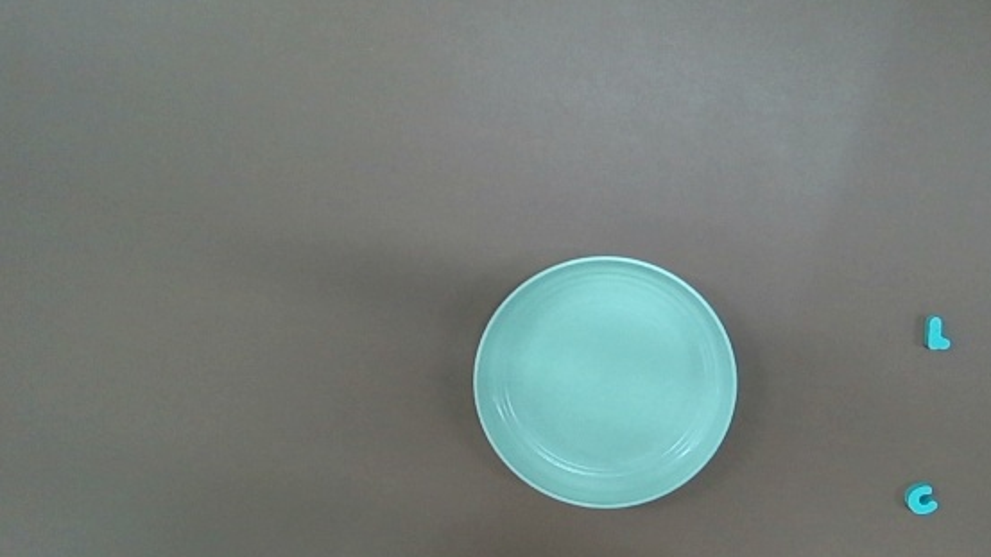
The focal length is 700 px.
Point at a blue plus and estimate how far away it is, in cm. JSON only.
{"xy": [918, 498], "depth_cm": 55.6}
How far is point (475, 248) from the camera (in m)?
0.528
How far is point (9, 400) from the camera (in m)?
0.570
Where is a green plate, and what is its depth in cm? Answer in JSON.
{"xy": [603, 366], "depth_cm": 54.1}
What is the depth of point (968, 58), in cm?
48.5
